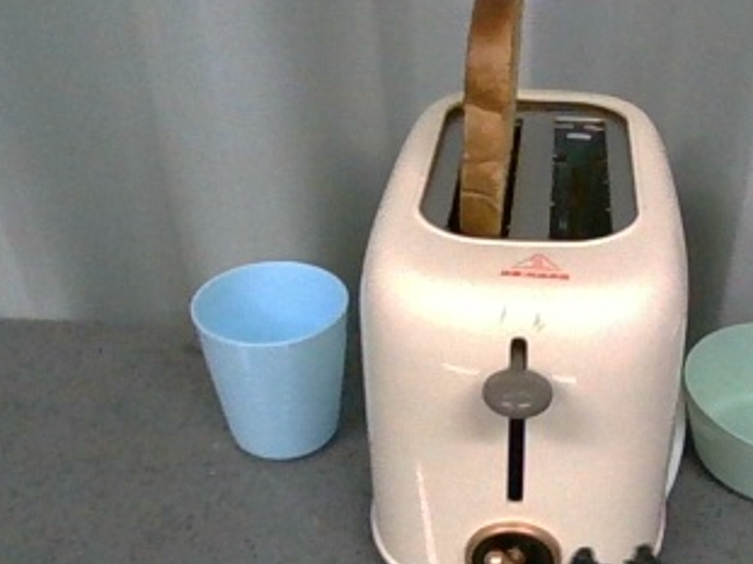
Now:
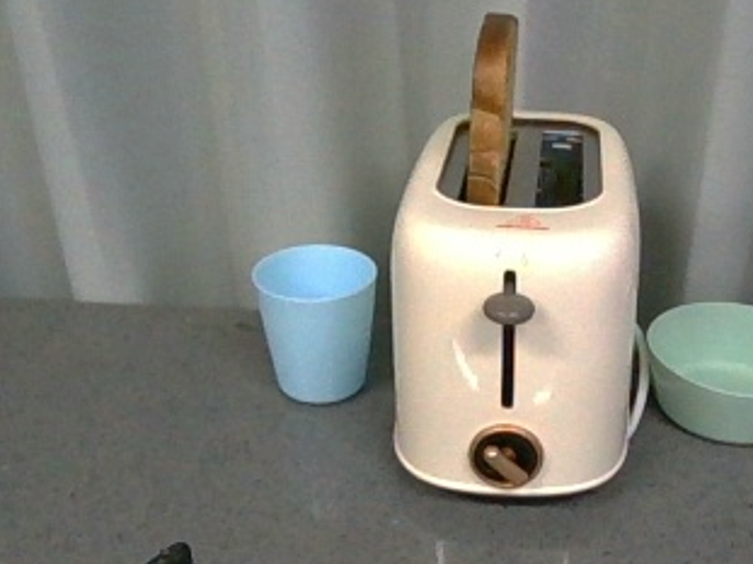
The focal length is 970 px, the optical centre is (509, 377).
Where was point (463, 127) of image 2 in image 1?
[455, 115]
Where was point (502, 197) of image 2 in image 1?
[506, 217]
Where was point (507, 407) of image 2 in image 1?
[515, 501]
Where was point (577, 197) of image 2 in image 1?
[603, 216]
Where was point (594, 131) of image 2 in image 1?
[620, 119]
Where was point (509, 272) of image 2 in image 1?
[518, 340]
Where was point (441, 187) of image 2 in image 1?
[427, 205]
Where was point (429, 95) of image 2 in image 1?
[413, 68]
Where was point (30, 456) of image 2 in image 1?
out of view
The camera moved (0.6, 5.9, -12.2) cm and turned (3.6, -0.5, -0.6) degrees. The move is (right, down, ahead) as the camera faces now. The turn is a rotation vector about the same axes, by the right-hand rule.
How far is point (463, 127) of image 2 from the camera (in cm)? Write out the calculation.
In image 1: (455, 115)
Lens distortion: small
Without the rotation = (455, 115) rotated by (-3.6, 0.5, 0.6) degrees = (467, 179)
Parallax in y = 179 - 127 = 52 px
Pixels from centre = 179 - 377 = -198 px
Depth = (focal length * move down - pixels from centre * move ahead) / parallax = (970 * 5.9 - (-198) * (-12.2)) / 52 = (5723 - 2415.6) / 52 = 3307.4 / 52 = 63.6 cm
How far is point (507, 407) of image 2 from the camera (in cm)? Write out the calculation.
In image 1: (515, 501)
Lens distortion: small
Without the rotation = (515, 501) rotated by (-3.6, 0.5, 0.6) degrees = (522, 564)
Parallax in y = 564 - 407 = 157 px
Pixels from centre = 564 - 377 = 187 px
Depth = (focal length * move down - pixels from centre * move ahead) / parallax = (970 * 5.9 - 187 * (-12.2)) / 157 = (5723 - (-2281.4)) / 157 = 8004.4 / 157 = 51.0 cm
